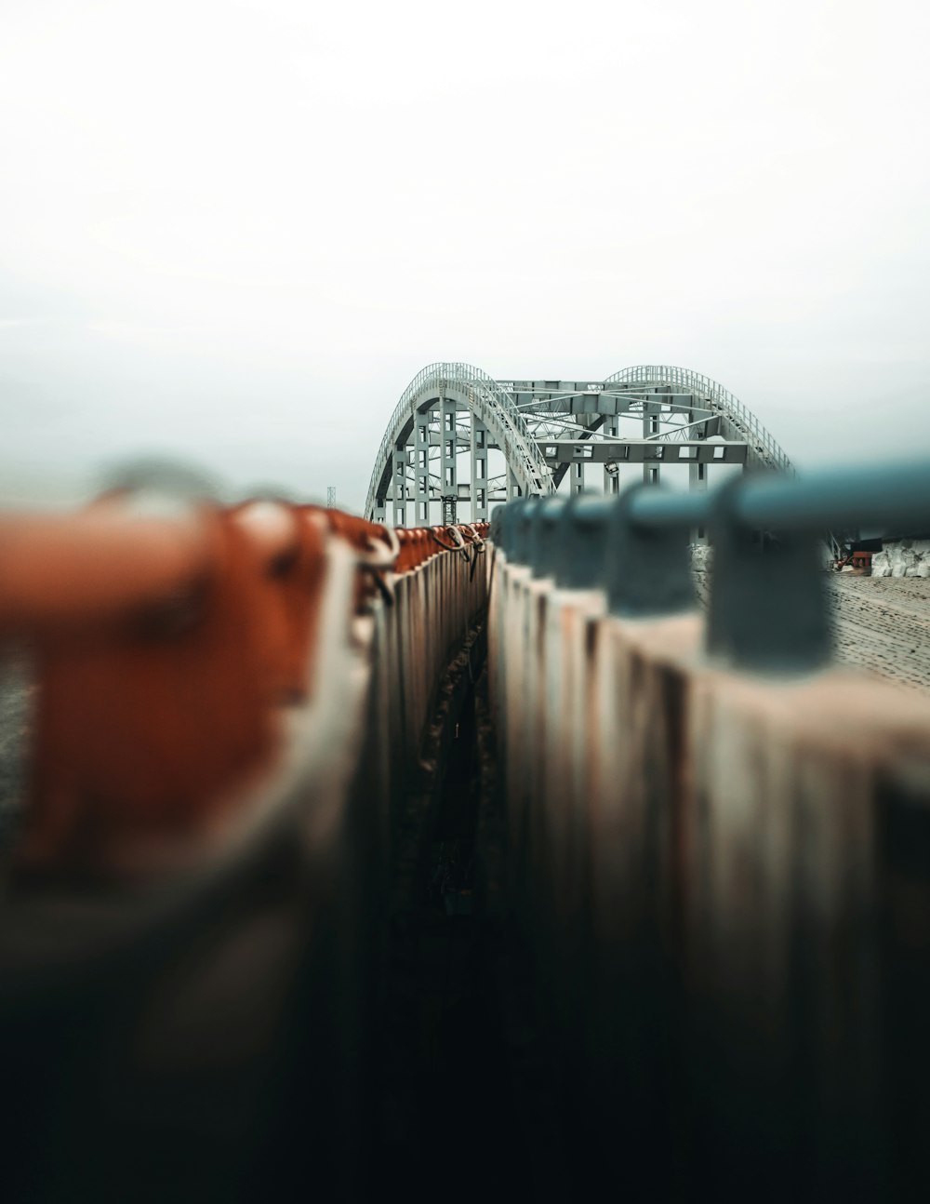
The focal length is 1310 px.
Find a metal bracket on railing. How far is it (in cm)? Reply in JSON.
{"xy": [765, 594], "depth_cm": 164.8}
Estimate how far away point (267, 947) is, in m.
1.646
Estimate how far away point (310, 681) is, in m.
1.703
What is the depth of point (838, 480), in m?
1.615
